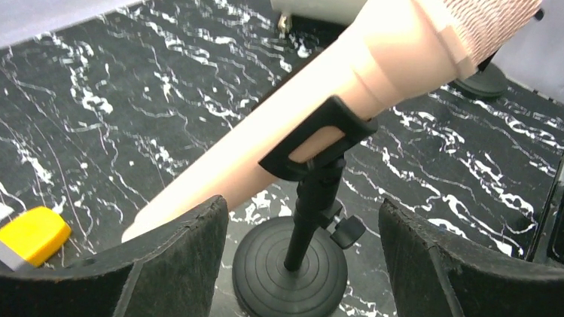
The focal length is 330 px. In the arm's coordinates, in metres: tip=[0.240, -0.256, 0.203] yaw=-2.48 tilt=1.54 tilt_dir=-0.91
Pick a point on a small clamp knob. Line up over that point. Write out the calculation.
Small clamp knob: at (349, 228)
Going straight down, the gripper lands at: (271, 307)
Gap right in the image ≈ 0.038 m
Gap up in the image ≈ 0.016 m
Image right, in the arm's axes = (cos(yaw), sin(yaw)) = (cos(-2.48), sin(-2.48)) = (-0.789, -0.614)
Image up, in the arm's axes = (-sin(yaw), cos(yaw)) = (0.614, -0.789)
Move = gap right * image right + gap up * image up = 0.038 * (-0.789, -0.614) + 0.016 * (0.614, -0.789) = (-0.020, -0.036) m
Goal = tip + move = (0.240, -0.256) + (-0.020, -0.036) = (0.220, -0.292) m
Length of the move = sqrt((-0.020)^2 + (-0.036)^2) = 0.041 m
Lined up before the move (within 0.02 m)? 0.041 >= 0.02, so no
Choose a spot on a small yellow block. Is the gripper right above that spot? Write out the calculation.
Small yellow block: at (35, 234)
Going straight down, the gripper lands at: (271, 307)
Gap right in the image ≈ -0.216 m
Gap up in the image ≈ 0.049 m
Image right, in the arm's axes = (cos(yaw), sin(yaw)) = (cos(-2.48), sin(-2.48)) = (-0.789, -0.614)
Image up, in the arm's axes = (-sin(yaw), cos(yaw)) = (0.614, -0.789)
Move = gap right * image right + gap up * image up = -0.216 * (-0.789, -0.614) + 0.049 * (0.614, -0.789) = (0.201, 0.094) m
Goal = tip + move = (0.240, -0.256) + (0.201, 0.094) = (0.441, -0.162) m
Length of the move = sqrt(0.201^2 + 0.094^2) = 0.222 m
Lined up (within 0.02 m)? 0.222 >= 0.02, so no
